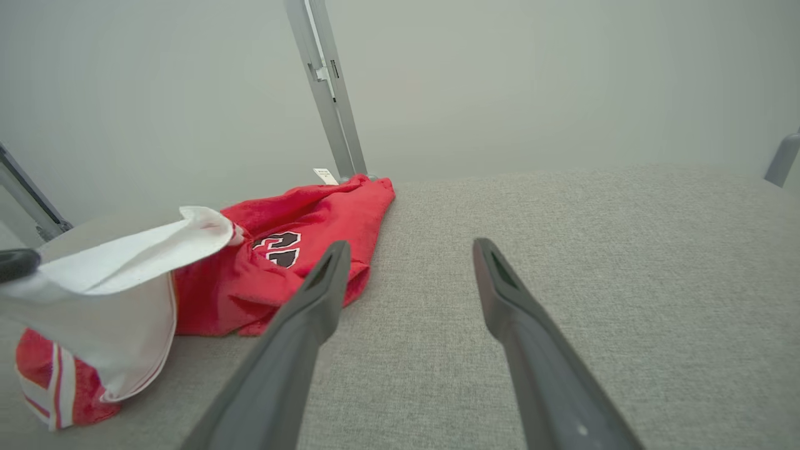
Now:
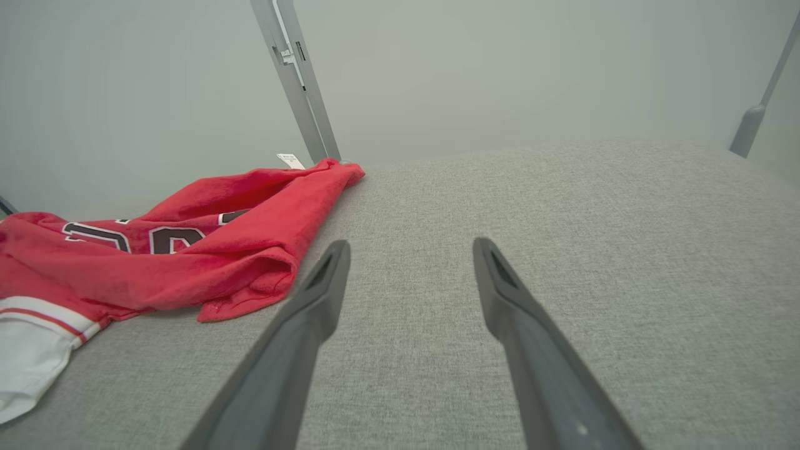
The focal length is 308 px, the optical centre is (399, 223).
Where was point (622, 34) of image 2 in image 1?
[656, 59]
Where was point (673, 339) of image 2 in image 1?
[721, 382]
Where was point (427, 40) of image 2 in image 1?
[458, 61]
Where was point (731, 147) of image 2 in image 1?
[766, 176]
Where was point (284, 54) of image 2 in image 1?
[318, 71]
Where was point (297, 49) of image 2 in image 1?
[332, 67]
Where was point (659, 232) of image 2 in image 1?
[703, 268]
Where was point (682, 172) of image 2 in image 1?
[724, 205]
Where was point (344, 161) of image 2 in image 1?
[373, 177]
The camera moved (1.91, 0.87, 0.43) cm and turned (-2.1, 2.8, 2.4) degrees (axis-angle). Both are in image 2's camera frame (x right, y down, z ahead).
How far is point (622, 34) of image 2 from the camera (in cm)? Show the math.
Match in image 1: (656, 59)
Lens distortion: too large to triangulate
Depth by eye ≈ 56.4 cm
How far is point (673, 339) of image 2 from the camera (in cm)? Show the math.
Match in image 1: (721, 382)
Lens distortion: too large to triangulate
Depth by eye ≈ 16.1 cm
